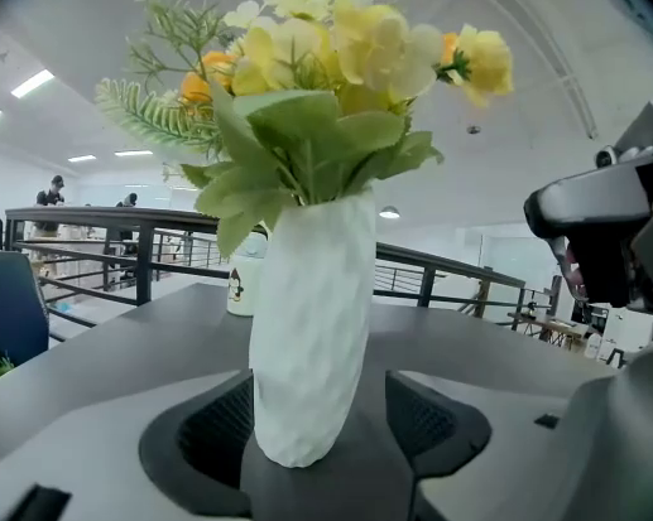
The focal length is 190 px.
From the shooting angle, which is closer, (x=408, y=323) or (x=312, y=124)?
(x=312, y=124)

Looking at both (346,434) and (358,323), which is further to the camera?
(346,434)

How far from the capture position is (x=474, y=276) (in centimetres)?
105.5

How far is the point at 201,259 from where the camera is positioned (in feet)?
14.884

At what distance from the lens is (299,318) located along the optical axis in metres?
0.088

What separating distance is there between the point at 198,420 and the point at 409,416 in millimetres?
81

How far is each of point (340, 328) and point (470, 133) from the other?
10.291 feet

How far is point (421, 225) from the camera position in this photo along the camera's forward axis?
4325mm

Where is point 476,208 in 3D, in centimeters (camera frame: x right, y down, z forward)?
(291.5, -105.7, 313.4)

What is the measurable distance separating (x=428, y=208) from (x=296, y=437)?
489.1 cm

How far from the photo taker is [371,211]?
0.321ft

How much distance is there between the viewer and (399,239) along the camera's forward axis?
5200 mm

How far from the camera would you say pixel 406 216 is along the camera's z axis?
464.1 cm

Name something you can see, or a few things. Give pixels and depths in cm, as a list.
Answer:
- white ribbed vase (312,319): 8.8 cm
- small white bottle (243,285): 37.3 cm

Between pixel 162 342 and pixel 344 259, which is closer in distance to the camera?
pixel 344 259

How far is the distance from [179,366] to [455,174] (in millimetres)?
4803

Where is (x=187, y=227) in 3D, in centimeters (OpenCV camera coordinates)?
(-55.3, -14.0, 66.1)

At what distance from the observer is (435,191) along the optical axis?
3.905 m
